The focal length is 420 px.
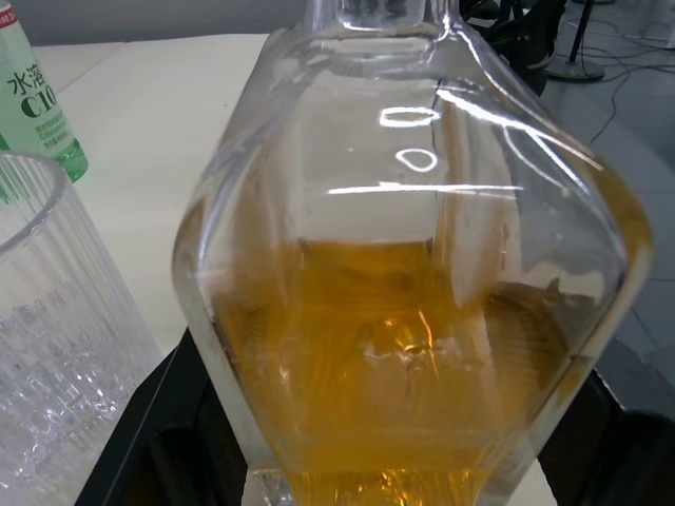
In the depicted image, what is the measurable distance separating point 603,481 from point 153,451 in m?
0.061

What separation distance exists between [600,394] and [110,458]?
0.066m

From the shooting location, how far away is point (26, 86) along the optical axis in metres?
0.249

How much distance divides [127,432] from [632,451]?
6.7 cm

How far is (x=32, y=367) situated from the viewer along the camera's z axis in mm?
89

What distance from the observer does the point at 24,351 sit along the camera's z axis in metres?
0.086

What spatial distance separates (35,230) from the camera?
0.080 m

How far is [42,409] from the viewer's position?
95mm

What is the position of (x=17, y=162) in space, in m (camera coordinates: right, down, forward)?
(-0.083, -0.022, 0.106)

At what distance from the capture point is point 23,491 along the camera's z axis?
0.336 feet

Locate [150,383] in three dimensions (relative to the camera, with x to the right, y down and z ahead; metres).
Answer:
(-0.027, 0.019, 0.060)

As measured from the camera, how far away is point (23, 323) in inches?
3.28

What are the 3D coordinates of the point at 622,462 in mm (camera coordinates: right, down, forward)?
(38, 29, 55)

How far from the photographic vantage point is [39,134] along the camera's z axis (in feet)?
0.846

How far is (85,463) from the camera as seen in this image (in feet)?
0.362
